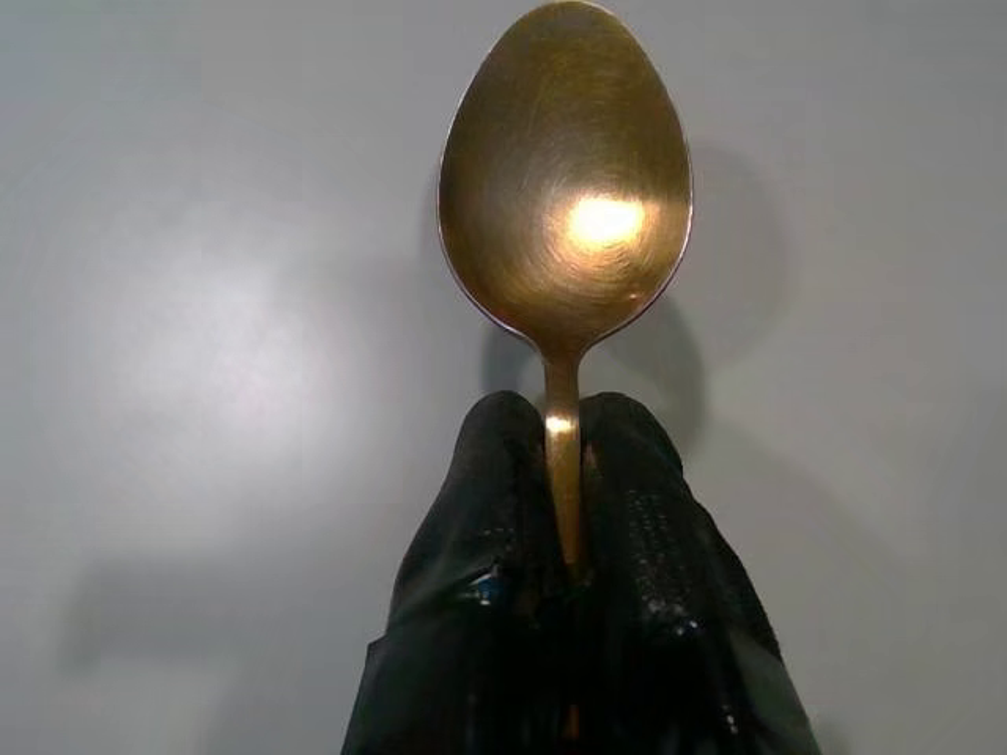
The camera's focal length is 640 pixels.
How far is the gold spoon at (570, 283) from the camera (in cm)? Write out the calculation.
Actual span: about 3.7 cm
Endpoints: (443, 241), (646, 309)
Apparent span = sqrt((646 - 443)^2 + (309 - 241)^2) = 214 px
Depth = focal length * actual span / apparent span = 640 * 3.7 / 214 = 11.1 cm
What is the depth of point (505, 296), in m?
0.108
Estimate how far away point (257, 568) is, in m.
0.126
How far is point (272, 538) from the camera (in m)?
0.128
